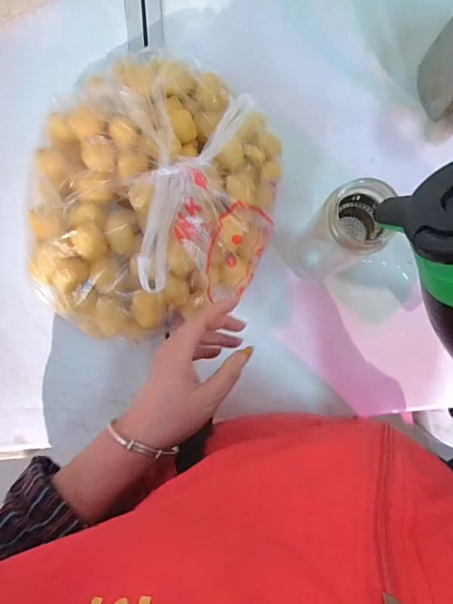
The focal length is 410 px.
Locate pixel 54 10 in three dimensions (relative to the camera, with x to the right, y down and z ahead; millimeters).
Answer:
(-219, -373, 520)

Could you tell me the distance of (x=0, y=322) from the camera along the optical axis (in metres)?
0.488

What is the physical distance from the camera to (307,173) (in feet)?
1.705

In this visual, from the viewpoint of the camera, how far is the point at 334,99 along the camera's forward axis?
53.2 cm

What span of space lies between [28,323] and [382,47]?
1.910 feet

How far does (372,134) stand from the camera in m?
0.528

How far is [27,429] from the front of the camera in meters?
0.480

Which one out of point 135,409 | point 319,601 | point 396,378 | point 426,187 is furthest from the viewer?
point 396,378

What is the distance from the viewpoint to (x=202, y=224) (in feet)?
1.391

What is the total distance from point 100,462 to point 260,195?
325 millimetres

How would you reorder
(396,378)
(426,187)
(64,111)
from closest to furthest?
1. (426,187)
2. (64,111)
3. (396,378)

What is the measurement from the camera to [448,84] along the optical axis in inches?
19.33

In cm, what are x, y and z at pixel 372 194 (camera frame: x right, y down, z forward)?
(12.4, -9.2, 34.7)

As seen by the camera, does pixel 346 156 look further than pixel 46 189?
Yes

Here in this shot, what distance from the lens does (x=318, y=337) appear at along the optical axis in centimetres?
50.9

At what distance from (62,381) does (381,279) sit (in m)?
0.402

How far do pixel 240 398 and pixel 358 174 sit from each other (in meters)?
0.319

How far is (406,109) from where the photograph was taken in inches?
21.14

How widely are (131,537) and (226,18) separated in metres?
0.606

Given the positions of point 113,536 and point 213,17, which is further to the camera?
point 213,17

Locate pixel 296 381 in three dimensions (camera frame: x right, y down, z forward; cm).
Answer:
(8.5, 9.6, 49.3)

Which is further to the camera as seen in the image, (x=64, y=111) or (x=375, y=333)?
(x=375, y=333)

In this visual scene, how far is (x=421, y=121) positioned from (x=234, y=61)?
0.257m
